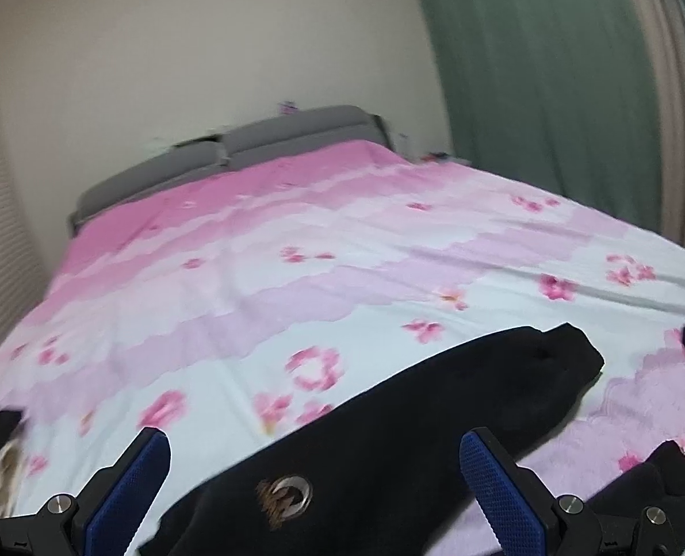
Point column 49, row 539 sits 4 cm from the camera.
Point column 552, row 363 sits 33 cm from the camera.
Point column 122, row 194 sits 160 cm from the camera.
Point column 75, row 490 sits 28 cm from the camera.
